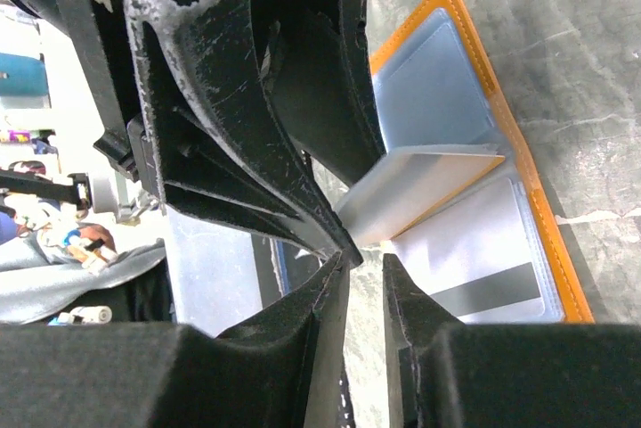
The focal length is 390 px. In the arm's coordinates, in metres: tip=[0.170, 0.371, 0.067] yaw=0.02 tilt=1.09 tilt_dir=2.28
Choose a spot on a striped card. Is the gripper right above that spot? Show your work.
Striped card: pixel (480, 287)
Going straight down, the gripper lands at: (456, 243)
Offset right in the image ≈ 0.015 m
Offset up in the image ≈ -0.018 m
Image right, in the arm's axes = (cos(yaw), sin(yaw)) = (cos(0.02), sin(0.02)) = (1.000, 0.020)
Image up, in the arm's axes = (-sin(yaw), cos(yaw)) = (-0.020, 1.000)
Move = offset right * image right + offset up * image up = 0.015 * (1.000, 0.020) + (-0.018) * (-0.020, 1.000) = (0.015, -0.018) m
Target = tip + move = (0.170, 0.371) + (0.015, -0.018) = (0.185, 0.353) m
Length of the move = sqrt(0.015^2 + (-0.018)^2) = 0.023 m
Lined up (within 0.02 m)? 0.023 >= 0.02, so no
